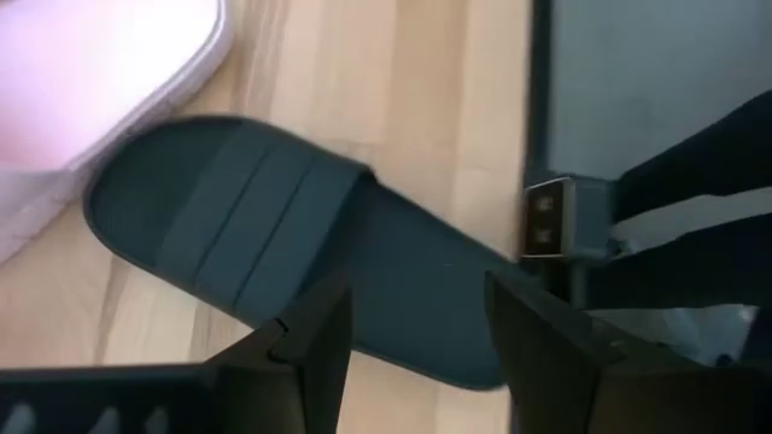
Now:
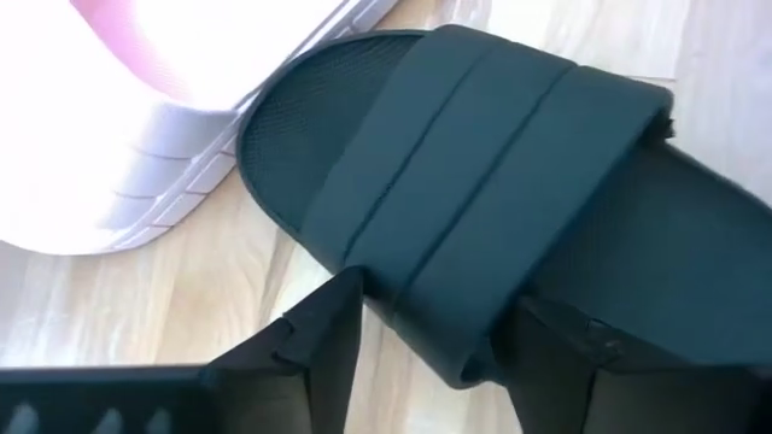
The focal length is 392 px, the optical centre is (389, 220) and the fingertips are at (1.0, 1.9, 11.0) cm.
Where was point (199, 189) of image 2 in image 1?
[26, 235]
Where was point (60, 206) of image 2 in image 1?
out of view
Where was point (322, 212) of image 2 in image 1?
[172, 250]
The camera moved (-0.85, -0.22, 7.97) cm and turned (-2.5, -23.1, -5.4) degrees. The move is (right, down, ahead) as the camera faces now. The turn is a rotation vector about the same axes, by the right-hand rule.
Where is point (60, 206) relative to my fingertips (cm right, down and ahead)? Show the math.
Same point in image 1: out of view, so can't triangulate
Depth ≈ 15.5 cm
Right of the camera ≈ -13.2 cm
Down from the camera ≈ -0.6 cm
From the fingertips = (right, down, depth) − fingertips = (-13.2, -0.6, 15.5) − (1.0, 1.9, 11.0) = (-14.2, -2.5, 4.5) cm
Is that point where the fingertips would close? no
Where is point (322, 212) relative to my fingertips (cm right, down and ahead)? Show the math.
Same point in image 1: (172, 250)
Lens distortion: too large to triangulate
Depth ≈ 11.5 cm
Right of the camera = (x − centre x) × depth / focal length = (322 − 389) × 11.5 / 392 = -2.0 cm
Down from the camera = (y − centre y) × depth / focal length = (212 − 220) × 11.5 / 392 = -0.2 cm
From the fingertips = (right, down, depth) − fingertips = (-2.0, -0.2, 11.5) − (1.0, 1.9, 11.0) = (-3.0, -2.1, 0.5) cm
Is that point where the fingertips would close? no
